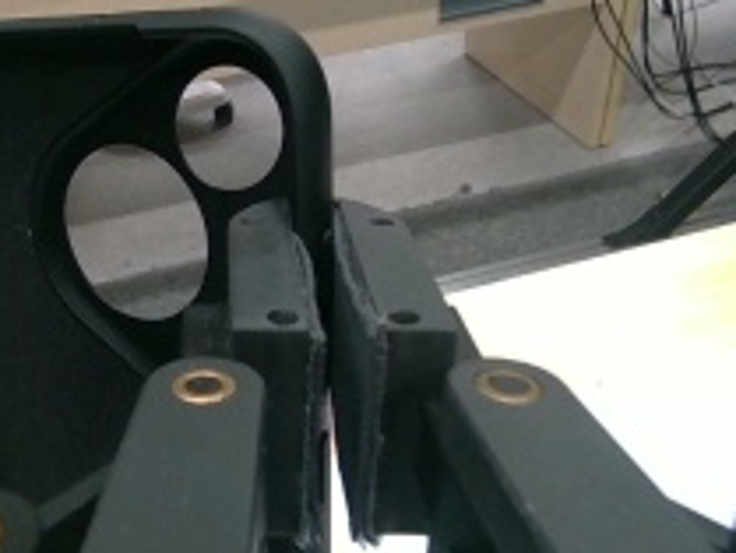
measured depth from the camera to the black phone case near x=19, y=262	0.143 meters.
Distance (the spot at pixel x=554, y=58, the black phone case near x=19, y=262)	1.775 meters.
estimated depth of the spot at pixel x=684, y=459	0.334 meters.
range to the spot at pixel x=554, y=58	1.780 meters.
